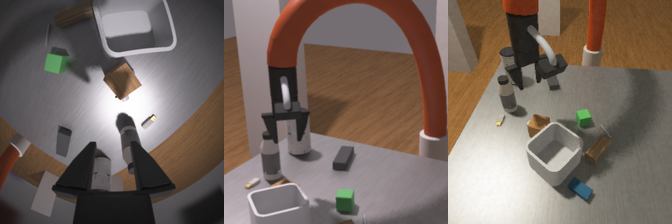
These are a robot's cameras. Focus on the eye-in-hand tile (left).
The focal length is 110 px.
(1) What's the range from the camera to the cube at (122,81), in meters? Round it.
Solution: 0.18m
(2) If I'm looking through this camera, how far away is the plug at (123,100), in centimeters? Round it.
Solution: 23cm
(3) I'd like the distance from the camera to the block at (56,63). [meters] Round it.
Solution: 0.17m
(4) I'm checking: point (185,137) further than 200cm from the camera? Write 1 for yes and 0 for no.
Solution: 0
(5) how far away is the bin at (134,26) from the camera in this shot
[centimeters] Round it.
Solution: 17cm
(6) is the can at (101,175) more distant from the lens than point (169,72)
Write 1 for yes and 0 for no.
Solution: 1
